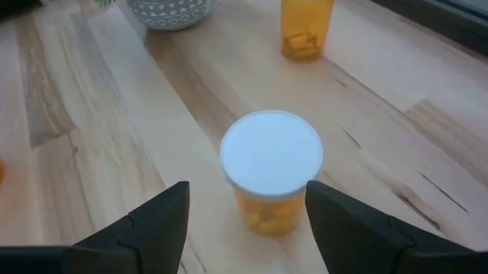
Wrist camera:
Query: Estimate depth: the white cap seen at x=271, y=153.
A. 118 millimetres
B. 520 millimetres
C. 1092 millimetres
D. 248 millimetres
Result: A
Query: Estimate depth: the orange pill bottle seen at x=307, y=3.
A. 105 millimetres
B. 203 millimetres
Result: B
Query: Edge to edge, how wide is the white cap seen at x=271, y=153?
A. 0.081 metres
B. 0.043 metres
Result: B
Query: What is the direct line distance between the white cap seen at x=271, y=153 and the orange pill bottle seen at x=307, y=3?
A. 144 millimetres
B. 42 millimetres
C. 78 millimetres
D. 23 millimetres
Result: A
